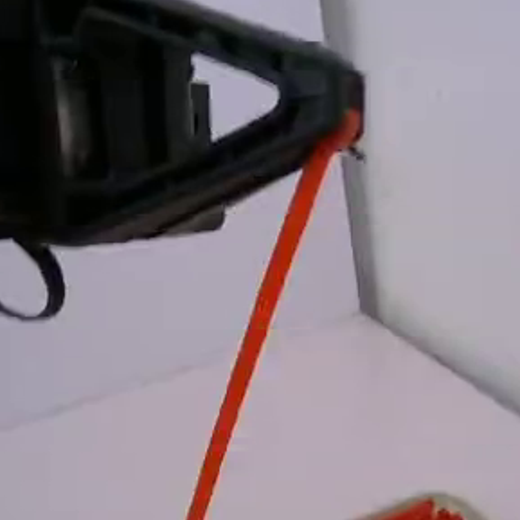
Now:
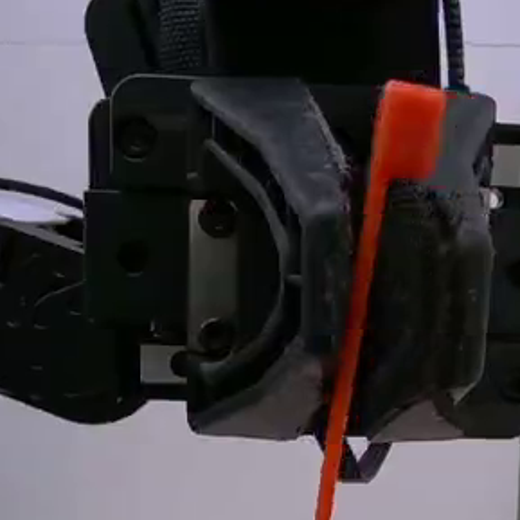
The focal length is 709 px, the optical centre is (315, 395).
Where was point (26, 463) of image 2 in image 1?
out of view
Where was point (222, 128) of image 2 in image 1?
moved
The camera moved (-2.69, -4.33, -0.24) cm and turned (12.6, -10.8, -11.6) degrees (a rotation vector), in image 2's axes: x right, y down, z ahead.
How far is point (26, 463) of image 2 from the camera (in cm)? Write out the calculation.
Same point in image 1: out of view, so can't triangulate
Depth by eye ~ 83.3 cm
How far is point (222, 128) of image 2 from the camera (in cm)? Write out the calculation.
Same point in image 1: it moved, so can't triangulate
Depth by eye ~ 12.1 cm
